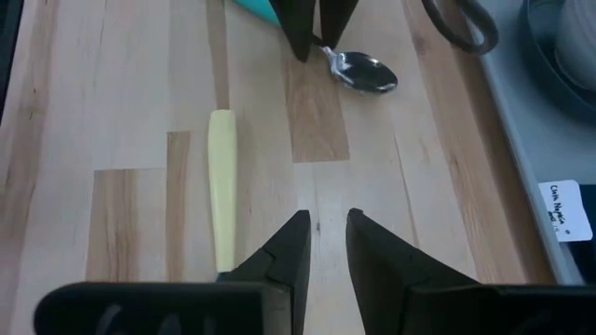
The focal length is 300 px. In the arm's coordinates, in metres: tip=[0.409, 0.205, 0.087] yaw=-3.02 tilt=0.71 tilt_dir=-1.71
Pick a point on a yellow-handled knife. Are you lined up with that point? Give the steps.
Yellow-handled knife: at (222, 187)
Where the gripper would land, going straight down: (282, 243)
Error right in the image ~ -0.043 m
Error up in the image ~ 0.034 m
Image right, in the arm's axes = (cos(yaw), sin(yaw)) = (cos(-3.02), sin(-3.02)) = (-0.993, -0.121)
Image up, in the arm's axes = (-sin(yaw), cos(yaw)) = (0.121, -0.993)
Move = error right * image right + error up * image up = -0.043 * (-0.993, -0.121) + 0.034 * (0.121, -0.993) = (0.047, -0.029) m
Target = tip + move = (0.409, 0.205) + (0.047, -0.029) = (0.456, 0.176) m
Length of the move = sqrt(0.047**2 + (-0.029)**2) = 0.055 m
Lined up (within 0.02 m)? 0.055 >= 0.02, so no
